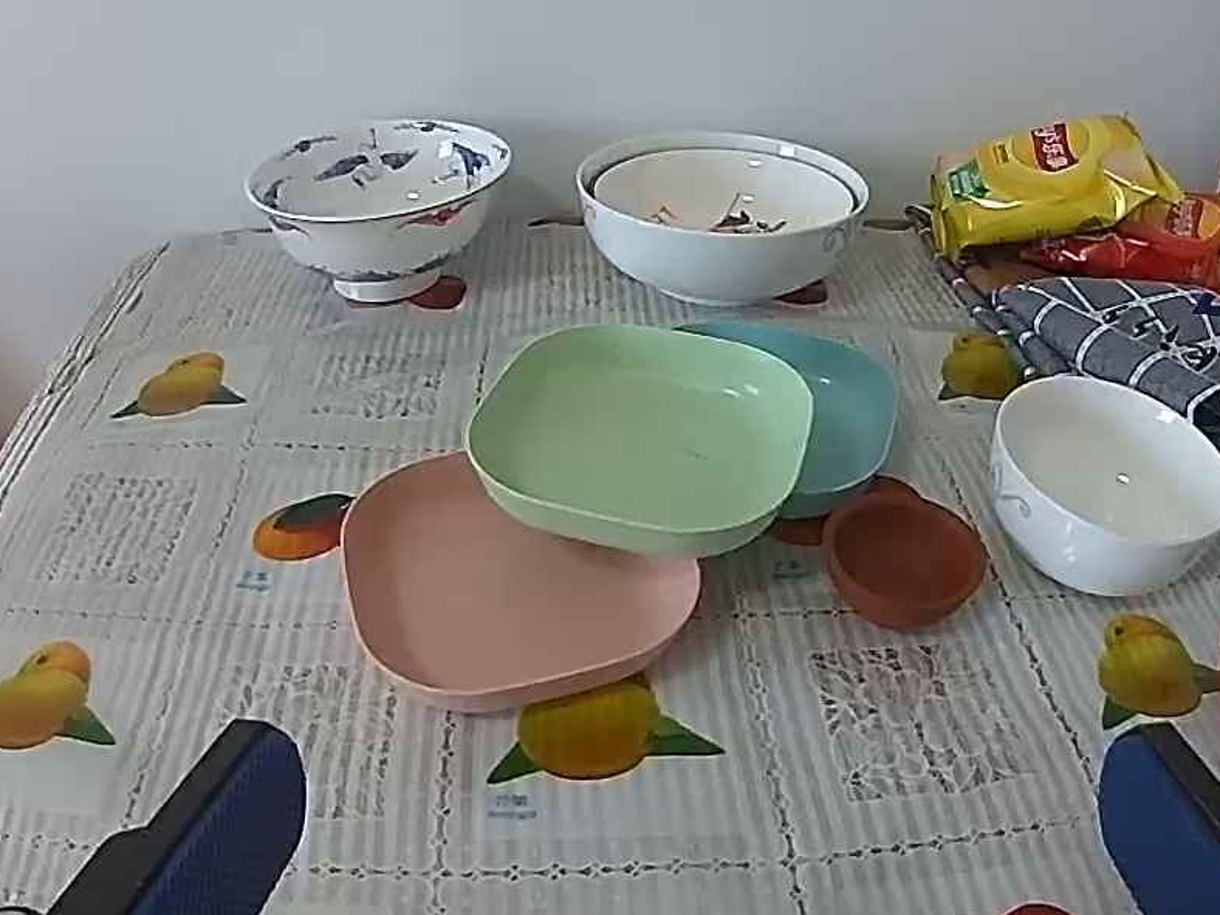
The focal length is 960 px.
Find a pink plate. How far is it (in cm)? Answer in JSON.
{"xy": [474, 609], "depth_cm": 39.5}
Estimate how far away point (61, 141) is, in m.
0.62
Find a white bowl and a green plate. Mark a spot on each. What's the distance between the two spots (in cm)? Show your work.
White bowl: at (1110, 490), depth ≈ 45.1 cm
Green plate: at (646, 440), depth ≈ 44.4 cm
Difference across the image ≈ 23.3 cm
Depth difference = 45.1 - 44.4 = 0.7 cm
Straight-line distance = sqrt(difference across the image^2 + depth difference^2) = sqrt(23.3^2 + 0.7^2) = 23.3 cm
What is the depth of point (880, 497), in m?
0.43
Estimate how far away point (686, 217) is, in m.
0.69
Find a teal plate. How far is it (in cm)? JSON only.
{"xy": [853, 384], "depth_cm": 52.1}
